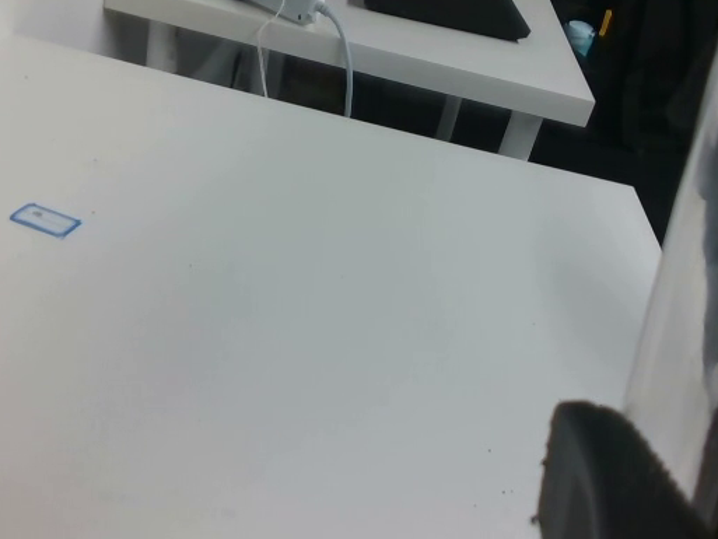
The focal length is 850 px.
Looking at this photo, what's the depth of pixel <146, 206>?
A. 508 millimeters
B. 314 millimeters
A
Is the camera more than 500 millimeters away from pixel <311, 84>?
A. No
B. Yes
B
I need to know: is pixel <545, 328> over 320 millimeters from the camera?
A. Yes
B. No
A
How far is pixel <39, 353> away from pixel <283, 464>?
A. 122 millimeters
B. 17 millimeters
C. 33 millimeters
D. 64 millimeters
A
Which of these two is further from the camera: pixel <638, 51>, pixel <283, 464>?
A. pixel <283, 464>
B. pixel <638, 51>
B
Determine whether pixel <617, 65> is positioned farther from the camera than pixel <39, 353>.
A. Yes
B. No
A
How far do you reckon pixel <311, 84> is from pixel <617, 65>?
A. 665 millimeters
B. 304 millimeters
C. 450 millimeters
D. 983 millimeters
A
